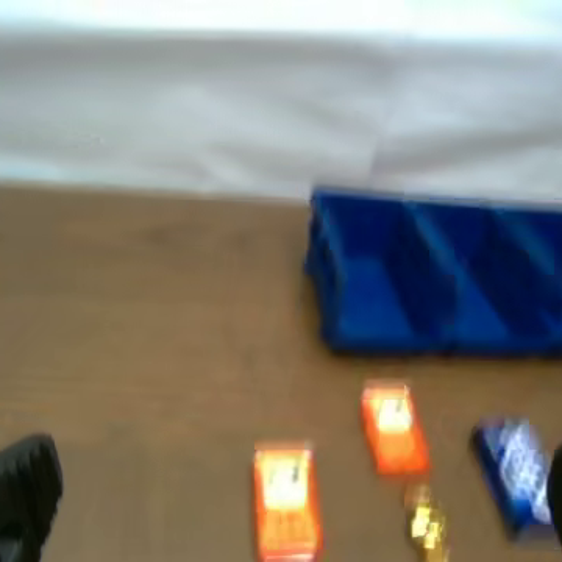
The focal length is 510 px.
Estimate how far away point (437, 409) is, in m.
0.400
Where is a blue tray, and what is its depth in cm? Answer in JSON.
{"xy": [448, 275], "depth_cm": 41.0}
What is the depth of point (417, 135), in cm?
60.6
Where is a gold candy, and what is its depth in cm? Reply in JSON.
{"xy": [426, 522], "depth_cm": 32.0}
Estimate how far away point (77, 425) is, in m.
0.343
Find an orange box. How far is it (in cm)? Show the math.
Location: (392, 426)
Endpoints: (367, 436), (418, 421)
Size in pixels = √((418 − 367)² + (436 − 421)²) = 53 px
True size ≈ 4.0 cm
Depth = focal length × true size / size in pixels = 510 × 4.0 / 53 = 38.5 cm
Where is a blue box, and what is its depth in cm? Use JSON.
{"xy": [508, 450], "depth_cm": 35.0}
